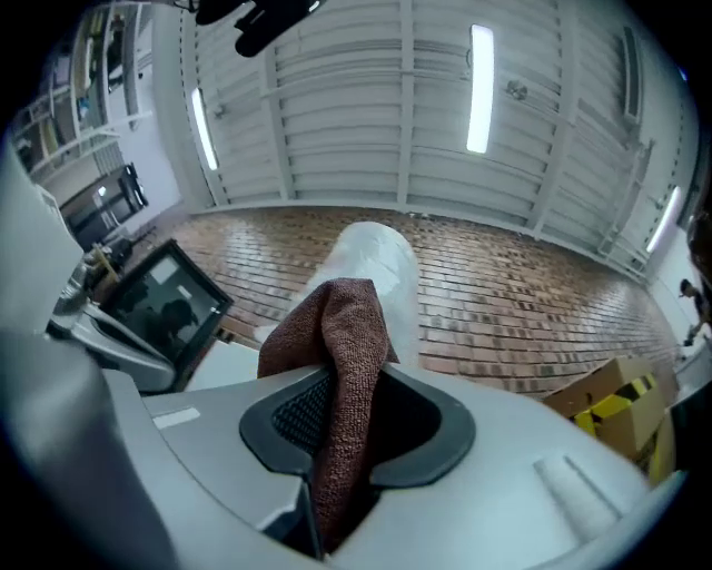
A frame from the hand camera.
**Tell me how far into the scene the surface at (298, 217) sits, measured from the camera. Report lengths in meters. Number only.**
1.516

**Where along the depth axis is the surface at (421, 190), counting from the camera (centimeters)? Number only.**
173.8

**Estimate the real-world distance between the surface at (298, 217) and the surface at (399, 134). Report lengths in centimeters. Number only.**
139.0

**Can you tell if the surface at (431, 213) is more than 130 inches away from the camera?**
No

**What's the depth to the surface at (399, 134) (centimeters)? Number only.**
142.3

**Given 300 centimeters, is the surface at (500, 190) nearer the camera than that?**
Yes

